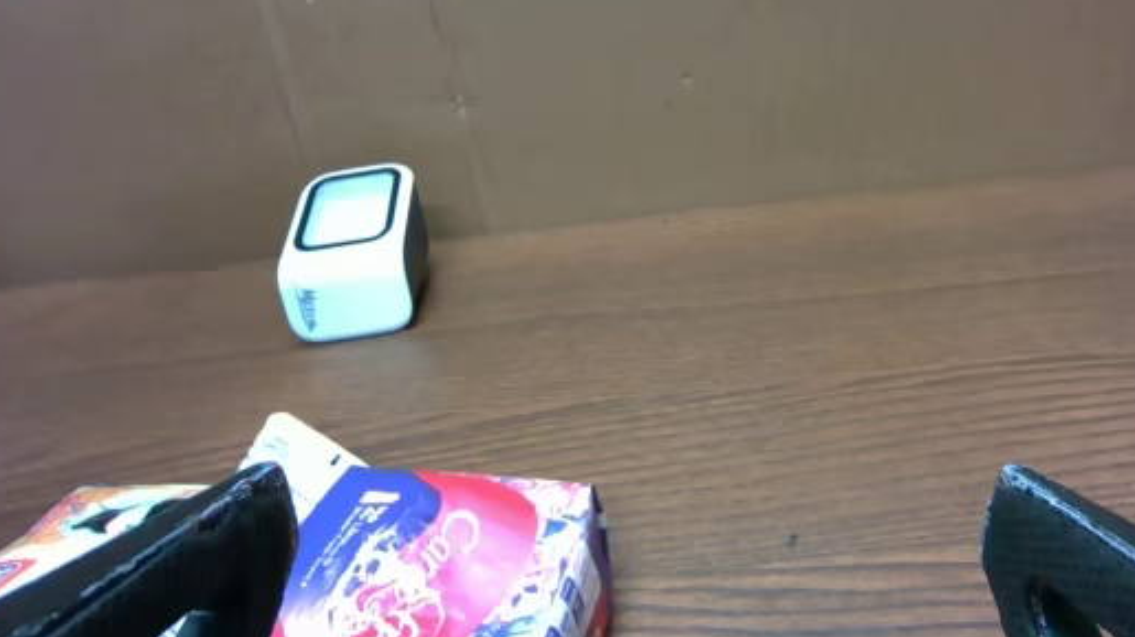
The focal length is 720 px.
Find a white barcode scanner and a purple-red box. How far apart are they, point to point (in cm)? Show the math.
White barcode scanner: at (351, 250), depth: about 50.5 cm
Purple-red box: at (455, 554), depth: about 25.2 cm
Difference in the image plane: about 17.2 cm
Depth difference = 50.5 - 25.2 = 25.3 cm
Total distance = sqrt(difference in the image plane^2 + depth difference^2) = sqrt(17.2^2 + 25.3^2) = 30.6 cm
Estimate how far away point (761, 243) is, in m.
0.570
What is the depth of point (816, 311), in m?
0.470
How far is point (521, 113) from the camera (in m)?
0.619
